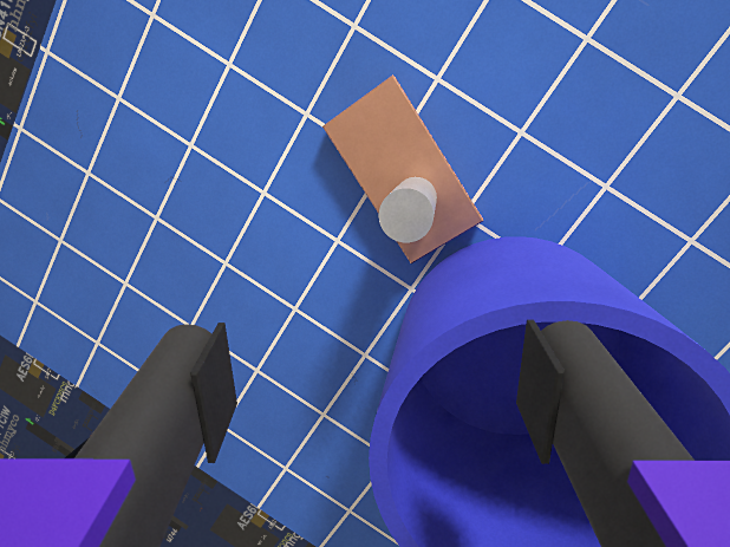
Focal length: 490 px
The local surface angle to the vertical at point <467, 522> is 1 degree.
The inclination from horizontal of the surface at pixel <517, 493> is 89 degrees.
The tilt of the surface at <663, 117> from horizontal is 0 degrees.
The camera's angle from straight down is 18 degrees.
